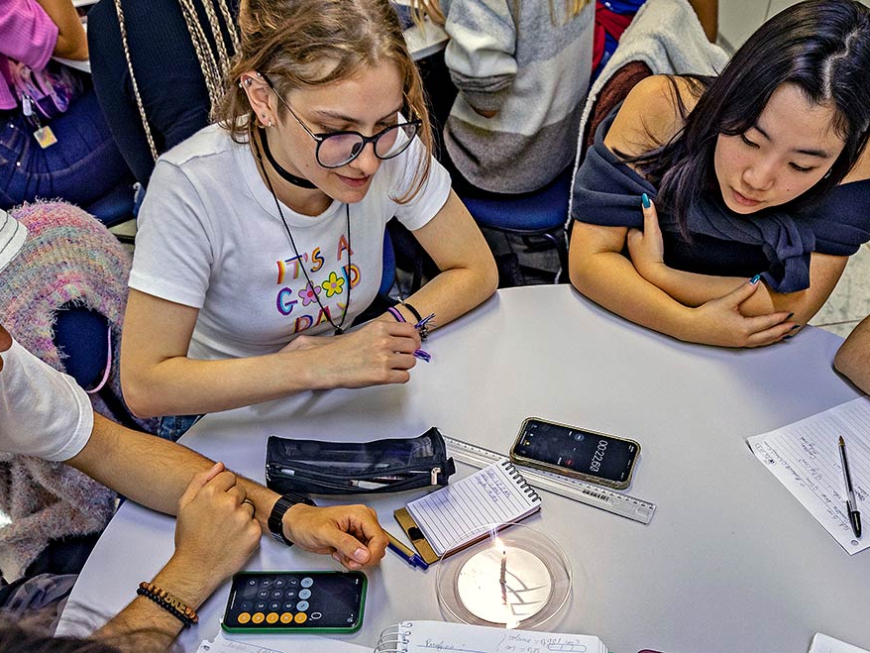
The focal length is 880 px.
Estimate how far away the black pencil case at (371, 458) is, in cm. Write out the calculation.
Edge pixels: (265, 470), (453, 460)
Real size across the line of sight ≈ 25.4 cm
Apparent size = √((453 - 265)² + (470 - 460)²) = 188 px
Distance from the camera = focal length · real size / apparent size = 880 · 25.4 / 188 = 118.9 cm
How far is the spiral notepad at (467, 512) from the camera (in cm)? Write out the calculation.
Edge pixels: (408, 543), (529, 484)
Real size across the line of sight ≈ 17.8 cm
Apparent size = √((529 - 408)² + (543 - 484)²) = 135 px
Distance from the camera = focal length · real size / apparent size = 880 · 17.8 / 135 = 116.0 cm
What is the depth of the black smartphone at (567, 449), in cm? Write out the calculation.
Edge pixels: (516, 436), (635, 466)
Real size across the line of sight ≈ 17.2 cm
Apparent size = √((635 - 516)² + (466 - 436)²) = 123 px
Distance from the camera = focal length · real size / apparent size = 880 · 17.2 / 123 = 123.1 cm
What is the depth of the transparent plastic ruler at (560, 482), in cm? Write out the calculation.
Edge pixels: (445, 446), (654, 515)
Real size across the line of sight ≈ 29.9 cm
Apparent size = √((654 - 445)² + (515 - 446)²) = 220 px
Distance from the camera = focal length · real size / apparent size = 880 · 29.9 / 220 = 119.6 cm
